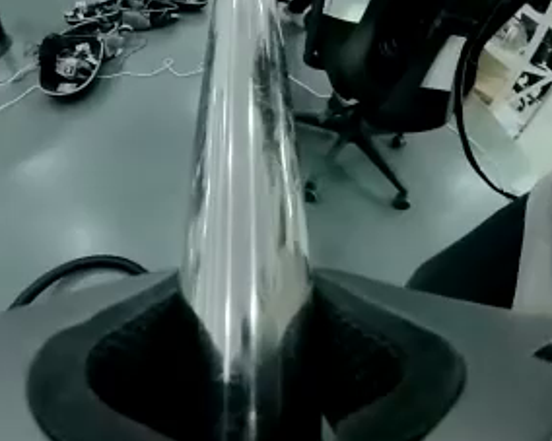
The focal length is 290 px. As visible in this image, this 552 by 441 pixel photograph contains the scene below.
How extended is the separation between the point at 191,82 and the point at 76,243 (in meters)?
0.992

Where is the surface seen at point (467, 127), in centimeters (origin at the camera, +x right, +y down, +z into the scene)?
(122.7, -51.3, 165.9)

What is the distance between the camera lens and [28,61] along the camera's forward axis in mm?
1218

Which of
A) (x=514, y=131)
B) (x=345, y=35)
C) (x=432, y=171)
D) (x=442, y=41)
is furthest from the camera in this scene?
(x=514, y=131)

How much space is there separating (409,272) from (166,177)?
969mm

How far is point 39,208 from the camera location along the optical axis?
34.95 inches

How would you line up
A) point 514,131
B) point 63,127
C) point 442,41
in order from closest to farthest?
1. point 442,41
2. point 63,127
3. point 514,131

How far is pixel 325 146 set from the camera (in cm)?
132.6

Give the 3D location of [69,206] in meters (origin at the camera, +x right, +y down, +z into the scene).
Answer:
(-0.734, -0.010, 0.923)

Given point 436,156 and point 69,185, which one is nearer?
point 69,185

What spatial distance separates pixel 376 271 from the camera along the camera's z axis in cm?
106.9

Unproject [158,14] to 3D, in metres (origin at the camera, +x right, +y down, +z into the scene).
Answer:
(-0.796, -1.367, 1.555)

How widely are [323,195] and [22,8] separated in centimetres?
286.2

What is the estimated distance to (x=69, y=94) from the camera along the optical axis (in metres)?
1.081

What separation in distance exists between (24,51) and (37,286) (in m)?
1.605

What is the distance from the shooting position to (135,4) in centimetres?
156.4

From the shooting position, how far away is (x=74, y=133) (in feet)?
3.522

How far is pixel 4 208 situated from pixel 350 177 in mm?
1387

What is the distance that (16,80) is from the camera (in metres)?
1.132

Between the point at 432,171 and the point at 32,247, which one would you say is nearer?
the point at 32,247

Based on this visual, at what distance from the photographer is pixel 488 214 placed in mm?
1314

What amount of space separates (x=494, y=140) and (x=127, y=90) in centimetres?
221.0

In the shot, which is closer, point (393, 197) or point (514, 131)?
point (393, 197)
